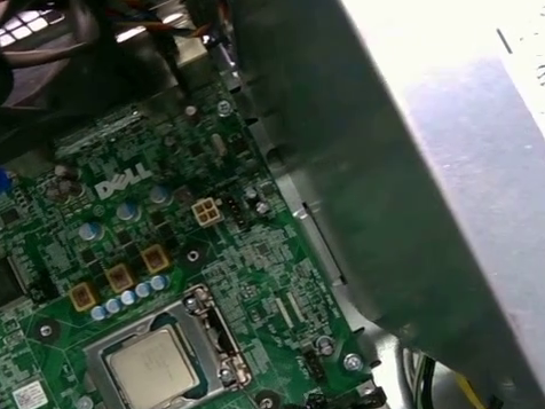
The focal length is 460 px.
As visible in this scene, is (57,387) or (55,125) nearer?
(55,125)

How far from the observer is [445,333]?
0.336ft

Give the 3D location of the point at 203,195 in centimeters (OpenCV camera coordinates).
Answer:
(-3.2, -0.4, 21.2)

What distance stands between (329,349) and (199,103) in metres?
0.13

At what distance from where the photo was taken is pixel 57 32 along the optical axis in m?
0.16

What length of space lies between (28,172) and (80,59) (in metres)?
0.09

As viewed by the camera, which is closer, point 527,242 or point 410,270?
point 527,242

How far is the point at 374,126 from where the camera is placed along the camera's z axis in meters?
0.09

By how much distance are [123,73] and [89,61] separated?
0.034ft

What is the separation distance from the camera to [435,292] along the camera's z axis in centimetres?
9.6

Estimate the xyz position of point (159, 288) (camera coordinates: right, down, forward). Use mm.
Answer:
(-50, 37, 200)

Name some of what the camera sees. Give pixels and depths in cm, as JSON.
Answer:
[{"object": "large power supply box", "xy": [481, 183], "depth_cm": 7.1}, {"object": "cpu", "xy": [150, 370], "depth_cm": 19.7}, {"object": "silver-framed socket", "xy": [208, 323], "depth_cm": 20.2}, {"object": "green motherboard", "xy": [173, 252], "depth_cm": 20.9}]

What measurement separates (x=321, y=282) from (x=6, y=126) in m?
0.14

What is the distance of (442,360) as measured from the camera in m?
0.12

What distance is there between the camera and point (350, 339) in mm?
205

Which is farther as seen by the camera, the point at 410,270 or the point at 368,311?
the point at 368,311

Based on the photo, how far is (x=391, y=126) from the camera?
0.08m

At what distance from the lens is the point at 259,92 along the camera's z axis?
19.7 centimetres
